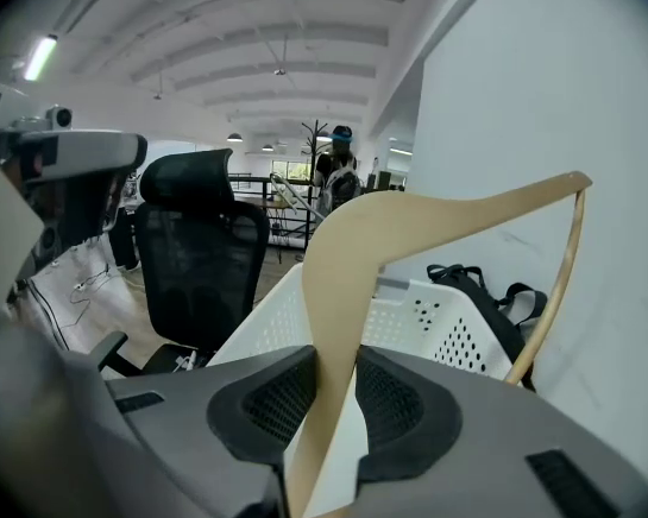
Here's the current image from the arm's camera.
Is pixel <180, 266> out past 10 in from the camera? yes
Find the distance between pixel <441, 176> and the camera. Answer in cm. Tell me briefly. Relative to the camera, pixel <441, 176> sits at a depth of 70.2 cm.
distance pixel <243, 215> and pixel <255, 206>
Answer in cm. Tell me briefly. Pixel <243, 215> and pixel <255, 206> are 4.5 cm apart.
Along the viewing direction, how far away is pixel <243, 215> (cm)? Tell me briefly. In camera coordinates, pixel <243, 215> has a depth of 46.0 cm.
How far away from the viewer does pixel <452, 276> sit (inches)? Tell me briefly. The estimated depth of pixel <452, 276> from the camera is 16.8 in.
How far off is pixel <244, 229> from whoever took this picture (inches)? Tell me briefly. Seen from the camera, pixel <244, 229> lies at a depth of 18.6 in.
